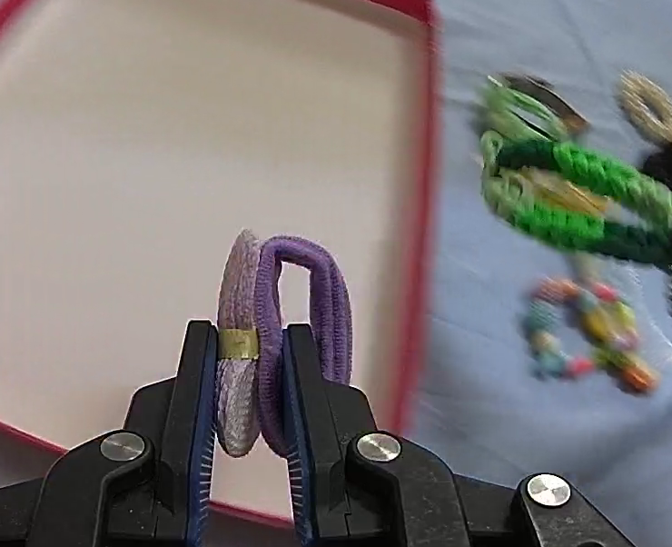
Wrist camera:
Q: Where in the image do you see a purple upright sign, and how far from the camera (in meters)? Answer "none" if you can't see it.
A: none
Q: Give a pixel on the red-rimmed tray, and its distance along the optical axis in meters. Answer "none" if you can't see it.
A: (x=424, y=114), 0.274 m
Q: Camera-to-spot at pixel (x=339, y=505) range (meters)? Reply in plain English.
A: Looks like 0.073 m.
